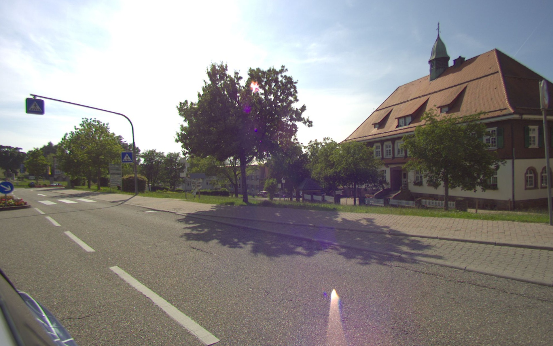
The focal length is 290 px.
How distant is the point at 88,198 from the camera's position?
2194 cm

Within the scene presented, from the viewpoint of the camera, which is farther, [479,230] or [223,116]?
[223,116]

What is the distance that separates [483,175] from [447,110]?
11.6m

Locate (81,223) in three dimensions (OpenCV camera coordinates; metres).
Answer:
(-6.39, 1.68, 9.63)

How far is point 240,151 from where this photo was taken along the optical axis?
13.3 m

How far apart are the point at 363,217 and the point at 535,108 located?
89.3 ft

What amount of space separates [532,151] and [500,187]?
4024 mm

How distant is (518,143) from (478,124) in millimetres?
6153

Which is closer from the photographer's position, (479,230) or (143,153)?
(479,230)

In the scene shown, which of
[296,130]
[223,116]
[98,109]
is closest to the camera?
[296,130]

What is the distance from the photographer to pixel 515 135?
80.5 ft

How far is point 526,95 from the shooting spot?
27.0 metres

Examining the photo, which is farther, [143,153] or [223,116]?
[143,153]

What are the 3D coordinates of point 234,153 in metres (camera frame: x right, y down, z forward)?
(-1.84, -0.87, 13.85)

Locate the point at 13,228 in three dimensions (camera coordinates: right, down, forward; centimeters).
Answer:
(-792, 168, 879)

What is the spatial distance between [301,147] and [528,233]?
28.3 ft

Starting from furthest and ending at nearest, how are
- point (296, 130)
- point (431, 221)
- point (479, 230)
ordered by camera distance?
point (296, 130)
point (431, 221)
point (479, 230)

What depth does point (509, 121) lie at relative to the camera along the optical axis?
24.8 m

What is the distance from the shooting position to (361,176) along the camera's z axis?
30391mm

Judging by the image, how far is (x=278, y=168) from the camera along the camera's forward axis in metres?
50.8

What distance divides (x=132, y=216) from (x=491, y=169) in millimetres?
25582

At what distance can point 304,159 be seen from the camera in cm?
5159

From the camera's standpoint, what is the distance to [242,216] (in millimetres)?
10200
